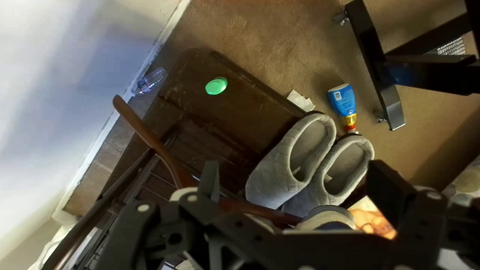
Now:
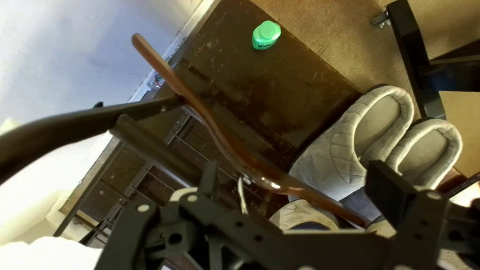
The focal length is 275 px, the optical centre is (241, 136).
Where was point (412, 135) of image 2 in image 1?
[336, 149]
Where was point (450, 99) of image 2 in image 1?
hidden
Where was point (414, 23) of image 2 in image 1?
[369, 22]
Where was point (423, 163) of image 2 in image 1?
[347, 168]
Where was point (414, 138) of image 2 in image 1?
[338, 151]
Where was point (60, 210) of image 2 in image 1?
[63, 209]
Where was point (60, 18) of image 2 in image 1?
[50, 67]
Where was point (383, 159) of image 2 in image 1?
[313, 170]
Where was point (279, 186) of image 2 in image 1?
hidden
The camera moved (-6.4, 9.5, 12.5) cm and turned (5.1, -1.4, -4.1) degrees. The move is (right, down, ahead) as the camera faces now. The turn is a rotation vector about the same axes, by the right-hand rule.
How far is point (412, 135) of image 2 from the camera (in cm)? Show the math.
In image 1: (336, 149)
Lens distortion: small
Without the rotation = (336, 149) rotated by (-5.1, 1.4, 4.1) degrees = (342, 181)
Parallax in x = 342 − 412 = -70 px
Pixels from centre = 342 − 241 = 101 px
Depth = (focal length × move right − pixels from centre × move ahead) ÷ parallax = (275 × (-6.4) − 101 × 12.5) ÷ (-70) = (-1760 − 1262.5) ÷ (-70) = -3022.5 ÷ (-70) = 43.2 cm
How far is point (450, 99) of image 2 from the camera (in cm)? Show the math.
In image 1: hidden, so can't triangulate
Depth by eye ≈ 123.6 cm
